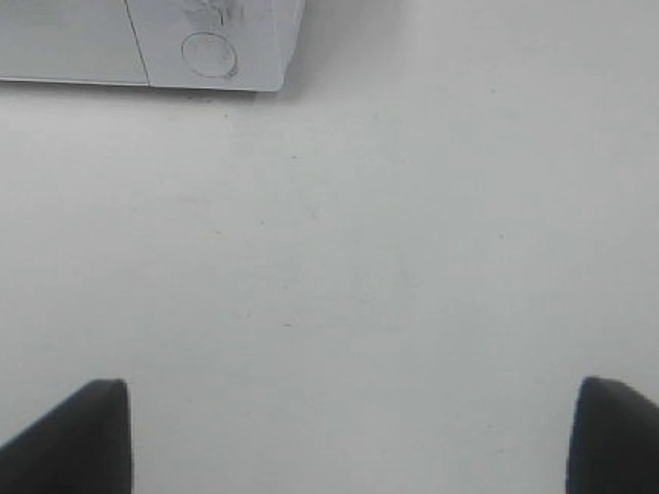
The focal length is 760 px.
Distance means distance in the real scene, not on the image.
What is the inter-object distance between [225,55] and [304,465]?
273mm

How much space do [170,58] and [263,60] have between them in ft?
0.21

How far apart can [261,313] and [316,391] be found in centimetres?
5.9

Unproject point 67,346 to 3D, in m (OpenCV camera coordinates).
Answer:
(-0.142, 0.054, 0.422)

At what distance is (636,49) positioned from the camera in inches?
22.22

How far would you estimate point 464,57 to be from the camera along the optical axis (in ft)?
1.86

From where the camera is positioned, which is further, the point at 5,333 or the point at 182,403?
the point at 5,333

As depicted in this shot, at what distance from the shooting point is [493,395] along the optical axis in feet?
1.28

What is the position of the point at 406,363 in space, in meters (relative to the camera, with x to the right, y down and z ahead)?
(0.041, 0.062, 0.404)

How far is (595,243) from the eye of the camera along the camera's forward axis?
0.45 meters

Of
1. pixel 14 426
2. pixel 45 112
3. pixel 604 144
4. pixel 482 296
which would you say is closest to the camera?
pixel 14 426

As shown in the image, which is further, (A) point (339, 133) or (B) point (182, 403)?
(A) point (339, 133)

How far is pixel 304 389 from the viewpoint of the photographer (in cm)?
39.7

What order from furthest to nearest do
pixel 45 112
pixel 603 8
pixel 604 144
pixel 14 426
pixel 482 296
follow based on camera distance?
pixel 603 8
pixel 45 112
pixel 604 144
pixel 482 296
pixel 14 426

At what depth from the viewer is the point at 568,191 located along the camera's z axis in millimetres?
476

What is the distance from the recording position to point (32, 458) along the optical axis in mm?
91

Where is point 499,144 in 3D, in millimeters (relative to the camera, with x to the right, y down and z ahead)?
(114, -69, 506)

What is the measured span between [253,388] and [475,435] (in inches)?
4.54

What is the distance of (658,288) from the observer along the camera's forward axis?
42.7 cm

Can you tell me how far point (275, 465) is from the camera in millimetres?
373

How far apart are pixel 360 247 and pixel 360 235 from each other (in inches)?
0.39

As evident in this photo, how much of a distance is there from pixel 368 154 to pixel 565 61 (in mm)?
174

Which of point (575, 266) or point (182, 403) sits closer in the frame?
point (182, 403)
